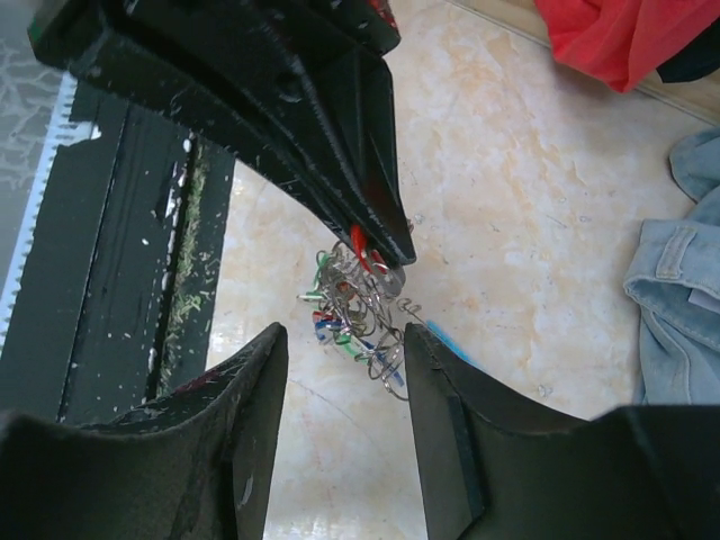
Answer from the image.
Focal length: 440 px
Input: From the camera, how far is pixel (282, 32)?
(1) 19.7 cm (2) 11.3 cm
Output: 2
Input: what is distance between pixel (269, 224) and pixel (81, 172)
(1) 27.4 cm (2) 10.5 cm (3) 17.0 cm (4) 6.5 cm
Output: 3
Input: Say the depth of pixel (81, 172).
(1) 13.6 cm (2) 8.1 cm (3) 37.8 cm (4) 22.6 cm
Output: 3
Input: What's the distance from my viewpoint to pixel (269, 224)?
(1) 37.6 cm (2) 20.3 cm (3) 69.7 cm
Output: 1
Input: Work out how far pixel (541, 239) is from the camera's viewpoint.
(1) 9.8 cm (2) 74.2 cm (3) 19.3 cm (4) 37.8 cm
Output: 4
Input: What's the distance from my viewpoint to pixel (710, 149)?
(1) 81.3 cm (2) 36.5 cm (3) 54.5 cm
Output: 2
